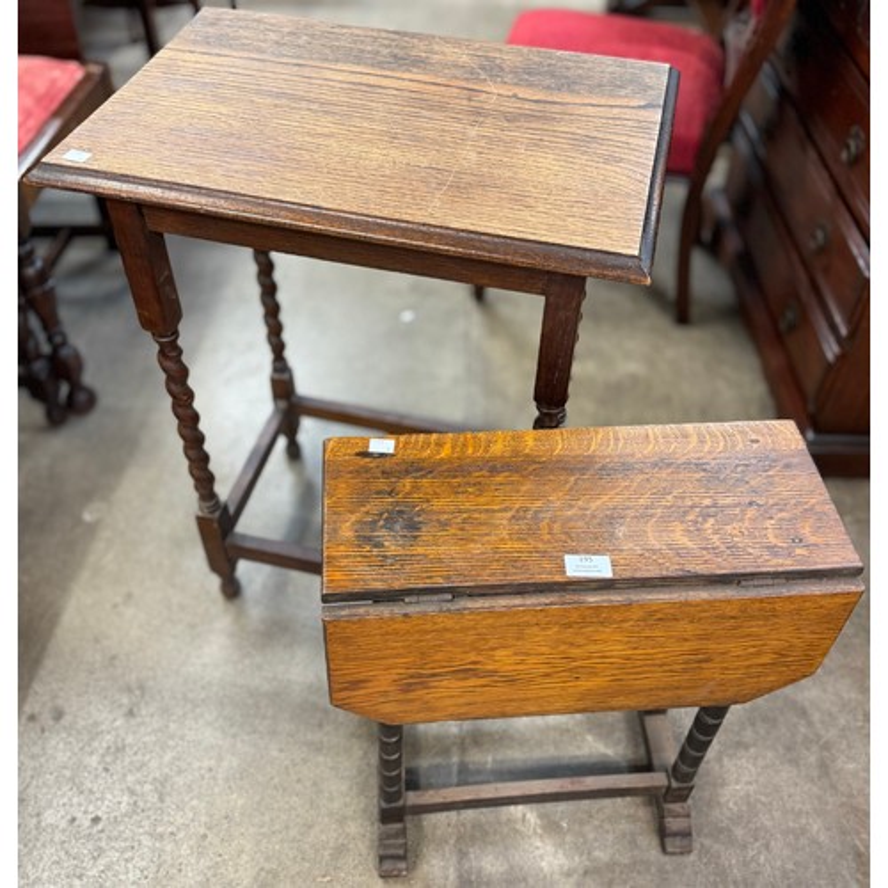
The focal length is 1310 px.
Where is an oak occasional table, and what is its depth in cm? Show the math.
Pixel: (370, 190)
Endpoints: (34, 180), (663, 153)
Apparent size = sqrt((663 - 34)**2 + (180 - 153)**2) = 630 px
Physical size ~ 62.9 cm
Distance = focal length * physical size / apparent size = 1310 * 62.9 / 630 = 130.8 cm
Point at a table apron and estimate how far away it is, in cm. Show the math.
Pixel: (352, 253)
Endpoints: (146, 217), (572, 277)
Apparent size = sqrt((572 - 146)**2 + (277 - 217)**2) = 430 px
Physical size ~ 42.2 cm
Distance = focal length * physical size / apparent size = 1310 * 42.2 / 430 = 128.6 cm
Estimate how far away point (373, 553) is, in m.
1.23
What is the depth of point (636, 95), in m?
1.38
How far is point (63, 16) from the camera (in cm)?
191.3
